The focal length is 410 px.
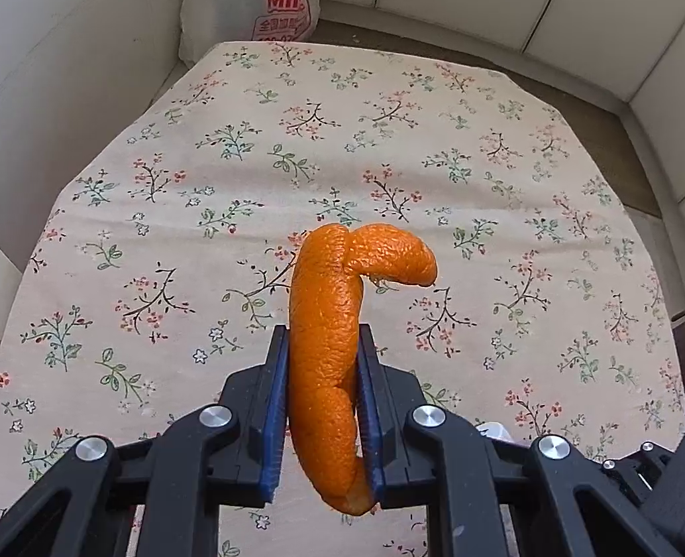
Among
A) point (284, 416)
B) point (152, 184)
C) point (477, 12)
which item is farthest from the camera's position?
point (477, 12)

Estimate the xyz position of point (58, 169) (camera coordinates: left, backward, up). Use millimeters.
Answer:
(369, -422, 134)

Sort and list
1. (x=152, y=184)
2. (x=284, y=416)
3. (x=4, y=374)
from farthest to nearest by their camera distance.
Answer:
(x=152, y=184), (x=4, y=374), (x=284, y=416)

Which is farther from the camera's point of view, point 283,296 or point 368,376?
point 283,296

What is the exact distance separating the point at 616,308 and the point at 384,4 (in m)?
0.84

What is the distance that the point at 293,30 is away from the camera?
702 mm

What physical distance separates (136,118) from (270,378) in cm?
69.5

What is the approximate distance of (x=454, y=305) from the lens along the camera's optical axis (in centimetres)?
30.1

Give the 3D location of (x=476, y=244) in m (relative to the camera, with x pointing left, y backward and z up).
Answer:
(-0.114, -0.331, 0.027)

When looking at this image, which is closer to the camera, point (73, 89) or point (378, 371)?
point (378, 371)

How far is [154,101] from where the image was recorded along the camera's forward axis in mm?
662

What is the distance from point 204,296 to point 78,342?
96 mm

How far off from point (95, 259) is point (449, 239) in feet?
0.91

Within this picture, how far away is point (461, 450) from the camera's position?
71 millimetres

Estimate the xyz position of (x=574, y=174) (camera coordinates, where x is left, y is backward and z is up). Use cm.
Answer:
(-26.9, -40.6, 11.3)

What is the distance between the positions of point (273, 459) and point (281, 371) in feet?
0.09

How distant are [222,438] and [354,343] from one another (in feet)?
0.14

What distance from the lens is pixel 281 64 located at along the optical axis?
1.280ft

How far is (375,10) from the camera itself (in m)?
0.83

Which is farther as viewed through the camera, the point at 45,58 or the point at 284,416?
the point at 45,58

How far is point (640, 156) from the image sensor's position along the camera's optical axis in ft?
3.03

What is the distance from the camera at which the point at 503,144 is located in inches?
15.78

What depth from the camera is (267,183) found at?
320 millimetres
